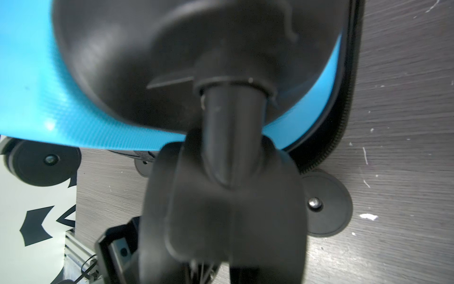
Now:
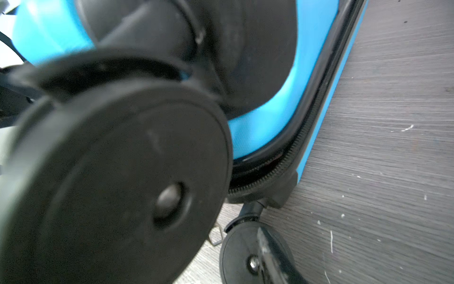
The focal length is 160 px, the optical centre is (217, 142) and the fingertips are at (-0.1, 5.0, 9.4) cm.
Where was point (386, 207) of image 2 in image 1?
[412, 107]
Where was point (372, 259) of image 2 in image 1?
[403, 157]
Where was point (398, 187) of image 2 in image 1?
[423, 82]
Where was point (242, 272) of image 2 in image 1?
[309, 214]
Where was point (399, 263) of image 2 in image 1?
[428, 151]
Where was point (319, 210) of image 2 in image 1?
[349, 133]
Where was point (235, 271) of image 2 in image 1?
[307, 217]
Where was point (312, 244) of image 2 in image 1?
[348, 164]
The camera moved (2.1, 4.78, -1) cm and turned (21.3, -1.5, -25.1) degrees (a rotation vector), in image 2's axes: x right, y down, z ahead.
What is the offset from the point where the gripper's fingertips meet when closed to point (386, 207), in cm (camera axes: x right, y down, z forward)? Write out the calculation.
In image 1: (412, 107)
Lens distortion: small, but non-square pixels can throw off triangulation
Depth ≈ 13.8 cm
Right of the camera ≈ 14.7 cm
Down from the camera ≈ 5.3 cm
Offset = (right, down, depth) - fingertips = (14.7, 5.3, 13.8) - (-0.1, 5.0, 9.4) = (14.8, 0.3, 4.4) cm
Would the fingertips close on that exact spot? no
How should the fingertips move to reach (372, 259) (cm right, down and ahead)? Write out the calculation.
In image 1: (403, 157)
Lens distortion: small, but non-square pixels can throw off triangulation
Depth ≈ 12.6 cm
Right of the camera ≈ 12.3 cm
Down from the camera ≈ 8.7 cm
Offset = (right, down, depth) - fingertips = (12.3, 8.7, 12.6) - (-0.1, 5.0, 9.4) = (12.4, 3.7, 3.2) cm
Would the fingertips close on that exact spot? no
